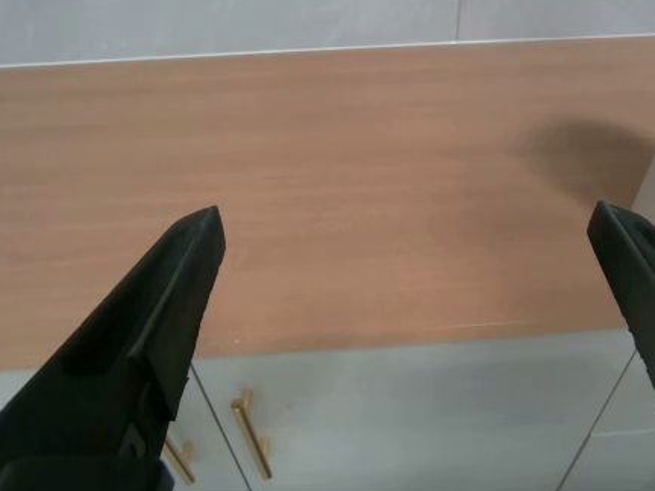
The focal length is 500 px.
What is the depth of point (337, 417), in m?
0.484
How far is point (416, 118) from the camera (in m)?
0.645
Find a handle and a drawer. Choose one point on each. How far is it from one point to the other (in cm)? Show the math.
Handle: pixel (258, 444), depth ≈ 49.0 cm
Drawer: pixel (446, 419), depth ≈ 51.1 cm
Offset in the image plane ≈ 19.1 cm
Depth offset = 51.1 - 49.0 = 2.1 cm
Straight-line distance = √(offset in the image plane² + depth offset²) = √(19.1² + 2.1²) = 19.2 cm
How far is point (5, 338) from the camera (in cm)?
39.1
